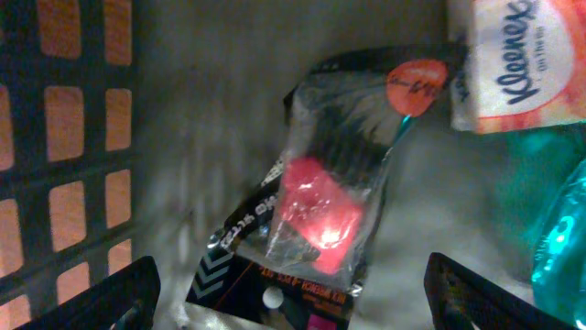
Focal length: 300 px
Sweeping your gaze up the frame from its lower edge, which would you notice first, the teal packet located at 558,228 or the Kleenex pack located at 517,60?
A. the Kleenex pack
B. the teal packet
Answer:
B. the teal packet
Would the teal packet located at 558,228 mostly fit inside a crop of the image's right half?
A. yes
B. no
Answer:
A. yes
